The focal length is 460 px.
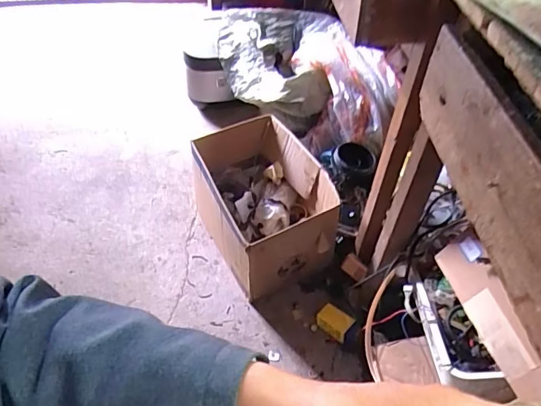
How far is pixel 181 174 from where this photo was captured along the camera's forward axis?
1.390m

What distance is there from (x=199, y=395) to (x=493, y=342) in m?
0.569

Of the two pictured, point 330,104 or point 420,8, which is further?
point 330,104

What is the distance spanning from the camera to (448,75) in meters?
0.578

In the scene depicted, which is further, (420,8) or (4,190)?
(4,190)

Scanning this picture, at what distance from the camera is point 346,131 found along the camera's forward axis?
1.340 metres

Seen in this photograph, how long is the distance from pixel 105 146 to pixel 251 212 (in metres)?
0.590

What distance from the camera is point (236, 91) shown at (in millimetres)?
1387

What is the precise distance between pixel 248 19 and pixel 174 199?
2.083 ft

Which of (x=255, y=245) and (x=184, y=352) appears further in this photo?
(x=255, y=245)

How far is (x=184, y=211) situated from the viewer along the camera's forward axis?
131.4 centimetres

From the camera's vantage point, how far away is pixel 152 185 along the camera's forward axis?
1.377 m

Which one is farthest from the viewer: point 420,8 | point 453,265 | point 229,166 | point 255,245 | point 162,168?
point 162,168

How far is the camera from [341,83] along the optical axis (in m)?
1.296

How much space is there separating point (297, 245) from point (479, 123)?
22.20 inches

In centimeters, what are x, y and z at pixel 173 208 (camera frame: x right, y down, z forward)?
(-27.8, 1.6, 132.3)

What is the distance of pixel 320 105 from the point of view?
136.3 centimetres

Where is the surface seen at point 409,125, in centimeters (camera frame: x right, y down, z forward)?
(24.7, -13.8, 82.8)

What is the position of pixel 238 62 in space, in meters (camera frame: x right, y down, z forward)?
(-0.099, -0.437, 1.434)

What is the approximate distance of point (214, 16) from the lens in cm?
157.9

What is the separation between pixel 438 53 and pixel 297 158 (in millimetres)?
578

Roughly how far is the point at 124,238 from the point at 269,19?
32.52 inches

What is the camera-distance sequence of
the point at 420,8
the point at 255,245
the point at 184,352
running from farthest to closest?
the point at 255,245, the point at 420,8, the point at 184,352
